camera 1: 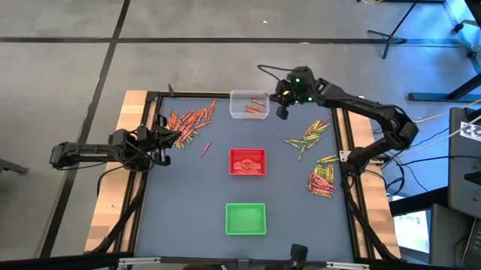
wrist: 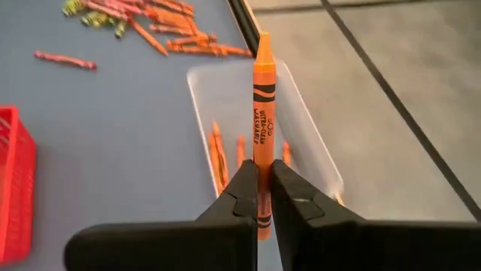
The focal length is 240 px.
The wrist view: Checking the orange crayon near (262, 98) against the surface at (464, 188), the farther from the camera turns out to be the surface at (464, 188).
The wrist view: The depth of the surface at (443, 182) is 1293 millimeters.
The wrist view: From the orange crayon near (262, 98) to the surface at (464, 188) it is 1721 millimeters.
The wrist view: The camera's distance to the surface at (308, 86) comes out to 1499 millimeters.
